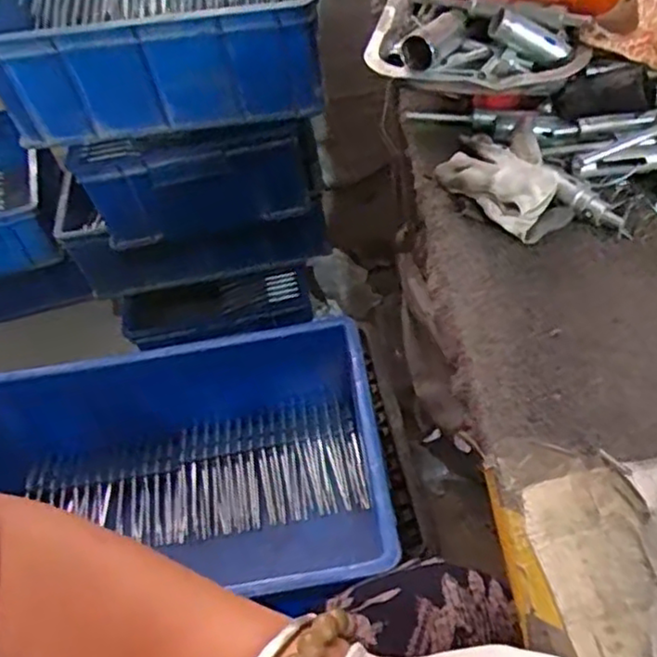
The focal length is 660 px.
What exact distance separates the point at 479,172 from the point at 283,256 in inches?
25.06

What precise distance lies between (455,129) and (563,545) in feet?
1.173

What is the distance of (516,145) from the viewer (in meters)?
0.502

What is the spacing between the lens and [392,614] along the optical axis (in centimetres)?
42.4

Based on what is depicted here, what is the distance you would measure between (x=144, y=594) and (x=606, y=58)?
1.674ft

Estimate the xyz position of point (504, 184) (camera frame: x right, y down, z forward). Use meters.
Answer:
(0.127, -0.104, 0.469)

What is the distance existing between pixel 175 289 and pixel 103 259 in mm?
123

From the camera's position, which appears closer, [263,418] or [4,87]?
[263,418]

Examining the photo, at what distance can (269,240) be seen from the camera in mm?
1042

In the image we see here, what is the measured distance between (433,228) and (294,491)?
353 mm

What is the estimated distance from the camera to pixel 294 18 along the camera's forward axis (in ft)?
2.458

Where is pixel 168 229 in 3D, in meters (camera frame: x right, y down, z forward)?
(-0.232, -0.144, 0.988)

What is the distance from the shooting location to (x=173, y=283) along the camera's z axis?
1.106 m

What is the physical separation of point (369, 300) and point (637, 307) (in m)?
0.722

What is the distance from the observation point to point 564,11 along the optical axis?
509 mm

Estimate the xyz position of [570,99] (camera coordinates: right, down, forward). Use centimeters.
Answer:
(19.4, -18.3, 51.9)

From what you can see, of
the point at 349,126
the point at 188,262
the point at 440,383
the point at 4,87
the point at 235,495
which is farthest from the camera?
the point at 349,126

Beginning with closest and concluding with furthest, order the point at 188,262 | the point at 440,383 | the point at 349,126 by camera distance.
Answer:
the point at 440,383 < the point at 188,262 < the point at 349,126

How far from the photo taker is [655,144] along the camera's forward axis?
0.479 metres

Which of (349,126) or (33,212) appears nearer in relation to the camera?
(33,212)

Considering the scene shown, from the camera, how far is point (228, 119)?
844 mm

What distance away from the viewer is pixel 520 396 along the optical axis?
1.275 feet

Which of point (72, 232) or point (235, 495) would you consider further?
point (72, 232)
